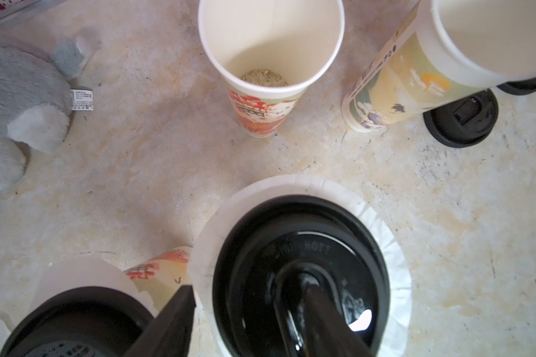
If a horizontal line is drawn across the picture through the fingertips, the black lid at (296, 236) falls above it.
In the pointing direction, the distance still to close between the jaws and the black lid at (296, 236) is 1.6 cm.
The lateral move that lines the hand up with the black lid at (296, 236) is 2.3 cm right.
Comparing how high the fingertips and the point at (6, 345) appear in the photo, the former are higher.
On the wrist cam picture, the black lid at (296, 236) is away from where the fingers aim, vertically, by 1.7 cm up.
